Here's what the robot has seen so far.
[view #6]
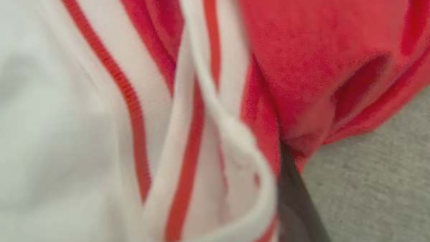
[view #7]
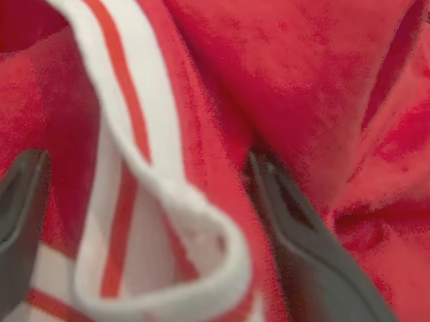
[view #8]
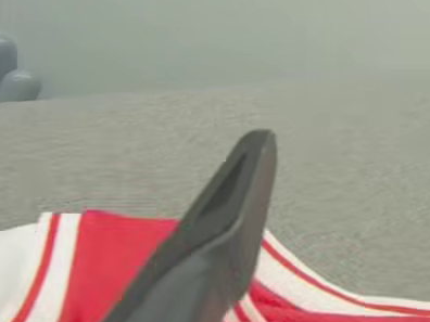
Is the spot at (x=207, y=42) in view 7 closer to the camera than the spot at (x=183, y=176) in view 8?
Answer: yes
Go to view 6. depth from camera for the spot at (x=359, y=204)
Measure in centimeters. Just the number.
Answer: 9.6
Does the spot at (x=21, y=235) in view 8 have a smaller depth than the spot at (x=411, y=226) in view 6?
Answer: no
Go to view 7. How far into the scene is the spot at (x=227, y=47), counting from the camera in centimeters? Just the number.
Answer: 9.8
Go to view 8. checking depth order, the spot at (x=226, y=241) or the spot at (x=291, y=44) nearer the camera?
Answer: spot at (x=226, y=241)
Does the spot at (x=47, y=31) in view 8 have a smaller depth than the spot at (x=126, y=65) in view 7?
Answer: no
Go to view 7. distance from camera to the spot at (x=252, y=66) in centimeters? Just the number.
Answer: 9.8
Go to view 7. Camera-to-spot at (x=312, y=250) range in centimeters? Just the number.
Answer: 8.5
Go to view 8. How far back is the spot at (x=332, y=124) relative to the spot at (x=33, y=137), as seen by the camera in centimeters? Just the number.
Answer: 7.8
